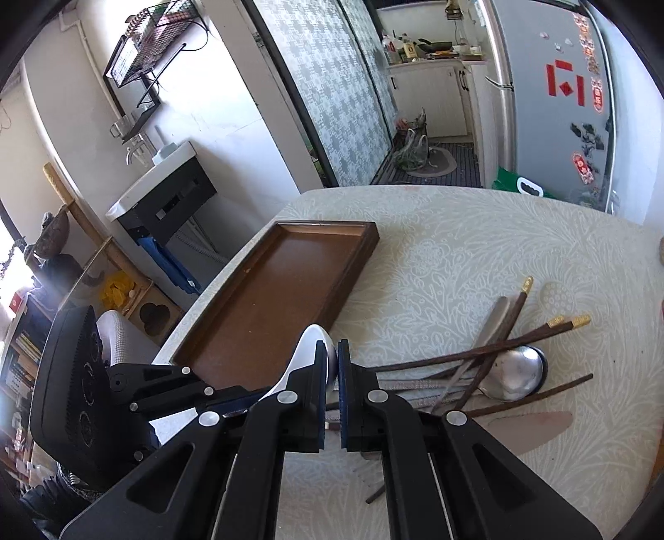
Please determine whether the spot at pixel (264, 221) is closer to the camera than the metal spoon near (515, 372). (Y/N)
N
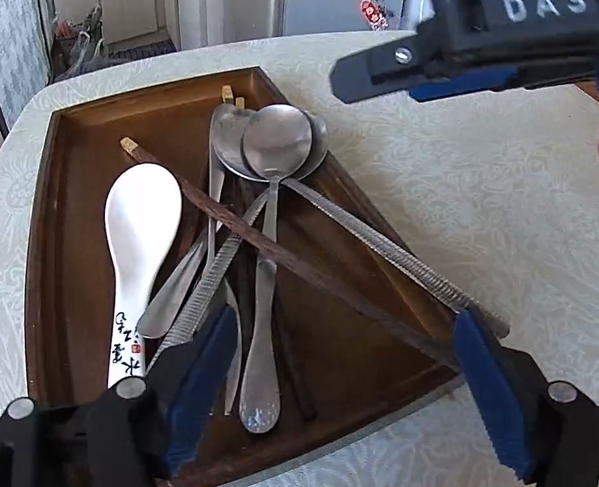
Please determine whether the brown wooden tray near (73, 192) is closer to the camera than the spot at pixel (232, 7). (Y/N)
Y
